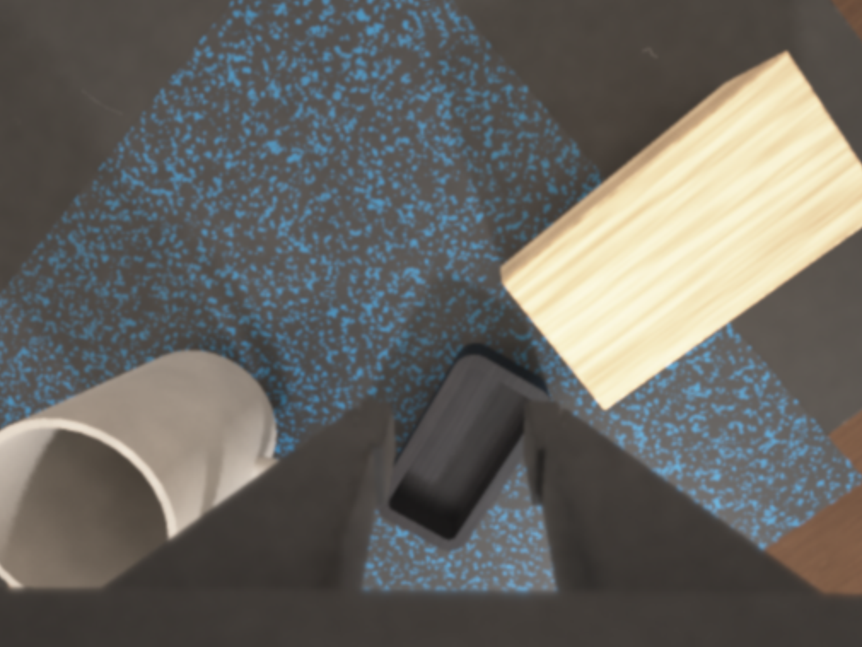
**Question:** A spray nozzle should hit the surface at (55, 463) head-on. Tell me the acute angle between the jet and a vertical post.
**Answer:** about 90°

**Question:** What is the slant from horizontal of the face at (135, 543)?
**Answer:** about 90°

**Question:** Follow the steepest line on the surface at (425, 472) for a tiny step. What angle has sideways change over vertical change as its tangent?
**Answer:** about 90°

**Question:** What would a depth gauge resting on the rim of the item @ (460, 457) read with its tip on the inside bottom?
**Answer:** about 0.017 m

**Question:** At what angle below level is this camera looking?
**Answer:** about 77°

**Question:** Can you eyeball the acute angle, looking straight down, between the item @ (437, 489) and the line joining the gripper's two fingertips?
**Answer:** about 60°

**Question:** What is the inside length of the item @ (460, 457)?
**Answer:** about 0.076 m

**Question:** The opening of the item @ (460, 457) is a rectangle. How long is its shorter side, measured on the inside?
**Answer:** about 0.034 m

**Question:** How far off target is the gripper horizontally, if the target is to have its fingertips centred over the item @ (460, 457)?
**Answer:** about 0.063 m

